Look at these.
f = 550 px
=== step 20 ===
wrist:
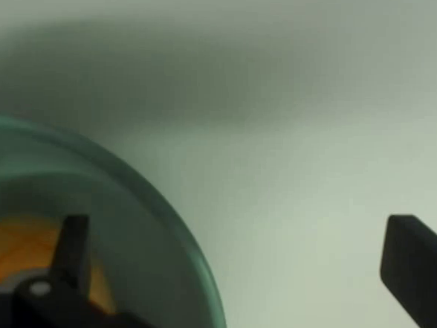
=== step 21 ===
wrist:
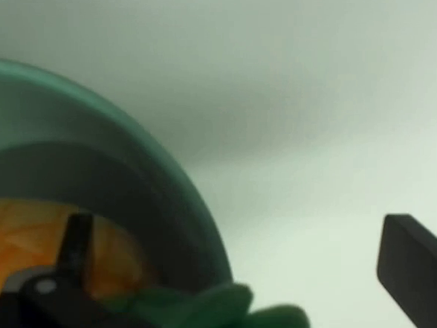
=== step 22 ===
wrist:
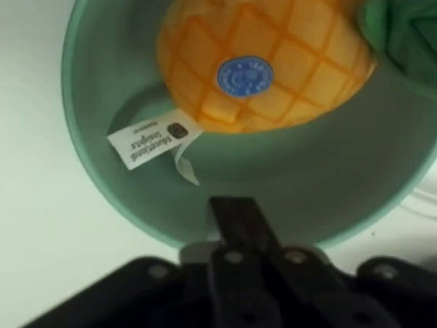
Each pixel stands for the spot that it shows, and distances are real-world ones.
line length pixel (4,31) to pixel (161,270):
23 centimeters
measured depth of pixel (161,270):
12 centimeters
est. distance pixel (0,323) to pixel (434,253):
29 centimeters
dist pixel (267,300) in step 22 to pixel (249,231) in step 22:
4 centimeters
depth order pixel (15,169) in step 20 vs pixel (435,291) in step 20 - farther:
pixel (15,169) in step 20
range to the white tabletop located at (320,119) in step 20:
25 centimeters
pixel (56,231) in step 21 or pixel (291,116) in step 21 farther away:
pixel (291,116) in step 21
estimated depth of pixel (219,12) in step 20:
24 centimeters
